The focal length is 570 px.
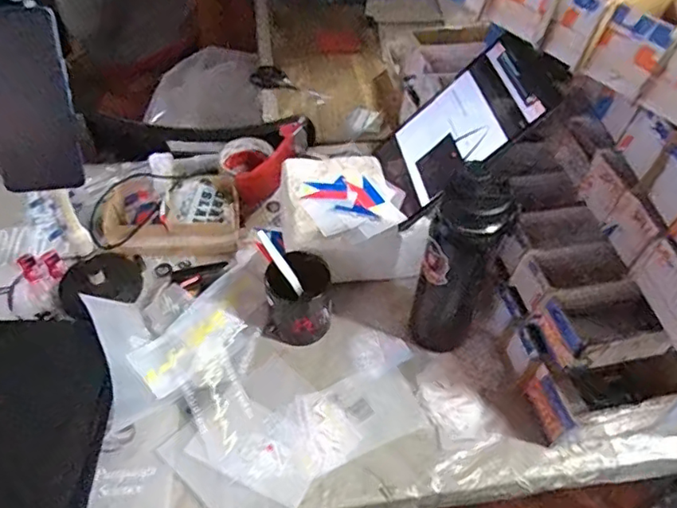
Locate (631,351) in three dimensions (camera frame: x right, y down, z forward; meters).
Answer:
(0.319, 0.106, 0.624)

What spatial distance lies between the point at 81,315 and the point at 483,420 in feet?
1.701

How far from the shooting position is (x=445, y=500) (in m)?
0.644

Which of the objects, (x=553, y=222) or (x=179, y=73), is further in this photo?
(x=179, y=73)

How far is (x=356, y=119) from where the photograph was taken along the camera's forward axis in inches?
44.52

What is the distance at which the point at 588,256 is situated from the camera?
0.684m

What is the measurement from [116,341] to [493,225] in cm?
46.9

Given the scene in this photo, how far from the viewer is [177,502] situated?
0.621 m

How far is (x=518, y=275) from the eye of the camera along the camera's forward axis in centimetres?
68.9

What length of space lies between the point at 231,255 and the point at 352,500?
0.383 meters

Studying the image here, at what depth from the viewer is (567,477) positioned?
2.163ft

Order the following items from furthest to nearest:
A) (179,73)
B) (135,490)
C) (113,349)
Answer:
(179,73) → (113,349) → (135,490)

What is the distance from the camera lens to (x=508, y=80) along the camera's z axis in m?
0.710

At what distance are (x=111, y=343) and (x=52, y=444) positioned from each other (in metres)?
0.129

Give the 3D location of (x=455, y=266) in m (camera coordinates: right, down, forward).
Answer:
(0.129, 0.014, 0.630)

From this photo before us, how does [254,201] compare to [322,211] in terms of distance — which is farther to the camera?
[254,201]

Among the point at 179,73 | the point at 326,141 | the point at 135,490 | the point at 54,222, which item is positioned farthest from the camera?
the point at 179,73

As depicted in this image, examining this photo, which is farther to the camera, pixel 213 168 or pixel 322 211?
pixel 213 168

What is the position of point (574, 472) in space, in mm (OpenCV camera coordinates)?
(272, 251, 660)

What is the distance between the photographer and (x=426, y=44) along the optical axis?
0.955 m

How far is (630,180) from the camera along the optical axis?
23.86 inches

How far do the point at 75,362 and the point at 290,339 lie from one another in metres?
0.266

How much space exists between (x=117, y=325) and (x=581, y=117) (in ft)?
2.058
